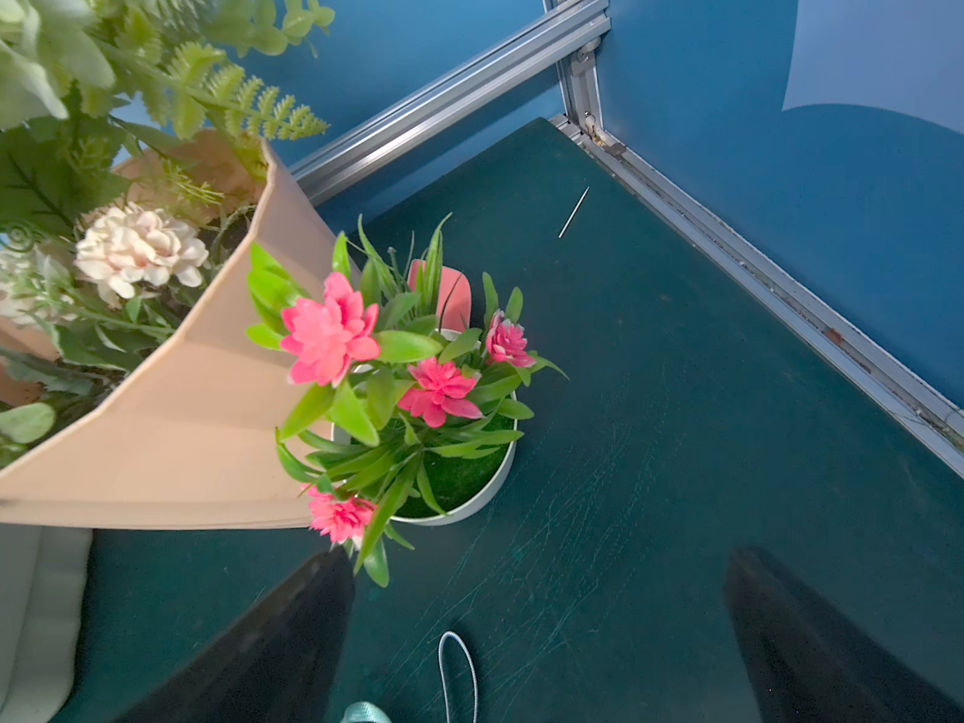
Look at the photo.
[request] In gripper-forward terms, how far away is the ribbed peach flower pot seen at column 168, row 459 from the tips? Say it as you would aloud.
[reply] seven centimetres
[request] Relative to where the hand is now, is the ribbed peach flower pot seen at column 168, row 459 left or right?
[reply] left
